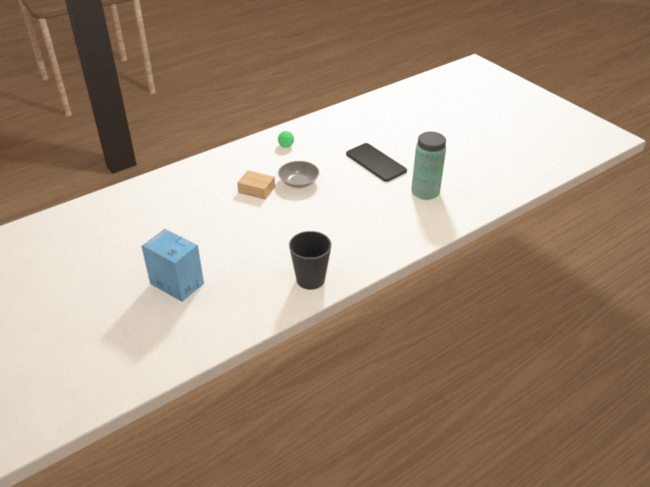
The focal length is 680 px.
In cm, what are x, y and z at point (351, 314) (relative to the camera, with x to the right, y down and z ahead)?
(8.0, 21.5, 205.4)

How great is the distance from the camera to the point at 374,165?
153.1 centimetres

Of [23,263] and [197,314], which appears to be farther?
[23,263]

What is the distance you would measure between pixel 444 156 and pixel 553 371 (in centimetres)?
83.9

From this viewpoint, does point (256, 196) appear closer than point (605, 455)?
Yes

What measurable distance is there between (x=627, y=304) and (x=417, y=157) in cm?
108.1

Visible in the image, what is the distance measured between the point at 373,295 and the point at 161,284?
0.996m

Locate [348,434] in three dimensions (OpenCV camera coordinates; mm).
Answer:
(61, 490, 1739)

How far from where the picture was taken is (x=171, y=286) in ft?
3.966

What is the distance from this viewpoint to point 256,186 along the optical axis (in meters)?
1.435

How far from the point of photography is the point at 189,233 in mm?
1362

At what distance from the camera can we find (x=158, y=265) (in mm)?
1191

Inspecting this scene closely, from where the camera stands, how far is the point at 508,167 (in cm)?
154.0

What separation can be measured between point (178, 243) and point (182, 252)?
0.092ft

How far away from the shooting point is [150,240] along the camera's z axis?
1199 millimetres

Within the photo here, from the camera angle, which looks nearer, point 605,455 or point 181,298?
point 181,298

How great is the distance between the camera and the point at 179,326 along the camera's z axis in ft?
3.853
